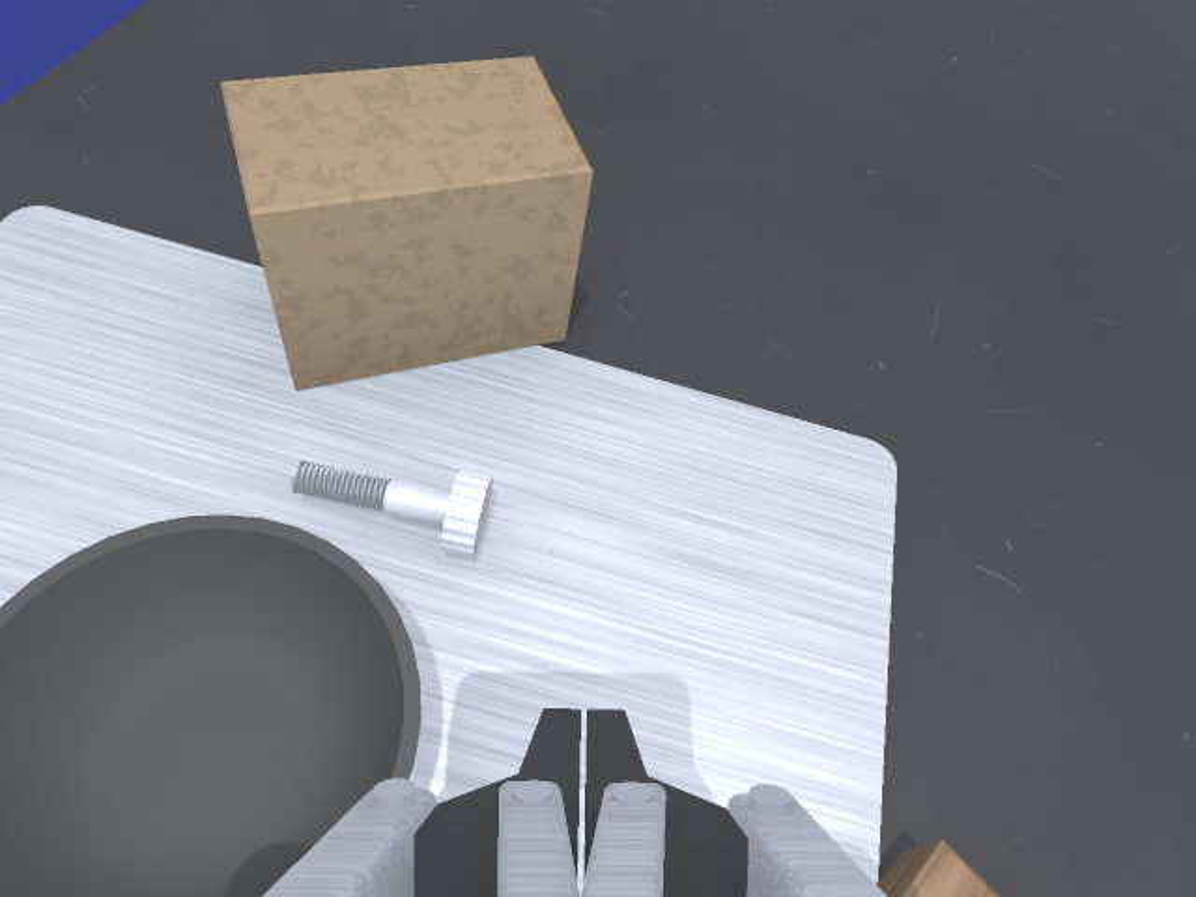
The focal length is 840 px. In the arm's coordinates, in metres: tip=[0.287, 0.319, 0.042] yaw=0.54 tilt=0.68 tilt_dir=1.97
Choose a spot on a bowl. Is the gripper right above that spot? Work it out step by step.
Bowl: at (195, 709)
Where the gripper would land if lowered straight down: (548, 820)
Offset right in the image ≈ -0.072 m
Offset up in the image ≈ 0.018 m
Image right, in the arm's axes = (cos(yaw), sin(yaw)) = (cos(0.54), sin(0.54)) = (0.858, 0.514)
Image up, in the arm's axes = (-sin(yaw), cos(yaw)) = (-0.514, 0.858)
Move = offset right * image right + offset up * image up = -0.072 * (0.858, 0.514) + 0.018 * (-0.514, 0.858) = (-0.071, -0.022) m
Target = tip + move = (0.287, 0.319) + (-0.071, -0.022) = (0.216, 0.297) m
Distance to move = sqrt((-0.071)^2 + (-0.022)^2) = 0.074 m
Lined up (within 0.02 m)? 0.074 >= 0.02, so no
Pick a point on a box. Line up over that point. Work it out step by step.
Box: at (410, 212)
Where the gripper would land if lowered straight down: (548, 820)
Offset right in the image ≈ -0.040 m
Offset up in the image ≈ 0.110 m
Image right, in the arm's axes = (cos(yaw), sin(yaw)) = (cos(0.54), sin(0.54)) = (0.858, 0.514)
Image up, in the arm's axes = (-sin(yaw), cos(yaw)) = (-0.514, 0.858)
Move = offset right * image right + offset up * image up = -0.040 * (0.858, 0.514) + 0.110 * (-0.514, 0.858) = (-0.091, 0.074) m
Target = tip + move = (0.287, 0.319) + (-0.091, 0.074) = (0.196, 0.393) m
Distance to move = sqrt((-0.091)^2 + 0.074^2) = 0.117 m
Lined up before the move (within 0.02 m)? 0.117 >= 0.02, so no
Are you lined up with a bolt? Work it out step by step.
Bolt: at (408, 499)
Where the gripper would land if lowered straight down: (548, 820)
Offset right in the image ≈ -0.036 m
Offset up in the image ≈ 0.064 m
Image right, in the arm's axes = (cos(yaw), sin(yaw)) = (cos(0.54), sin(0.54)) = (0.858, 0.514)
Image up, in the arm's axes = (-sin(yaw), cos(yaw)) = (-0.514, 0.858)
Move = offset right * image right + offset up * image up = -0.036 * (0.858, 0.514) + 0.064 * (-0.514, 0.858) = (-0.064, 0.036) m
Target = tip + move = (0.287, 0.319) + (-0.064, 0.036) = (0.223, 0.355) m
Distance to move = sqrt((-0.064)^2 + 0.036^2) = 0.073 m
Lined up (within 0.02 m)? 0.073 >= 0.02, so no
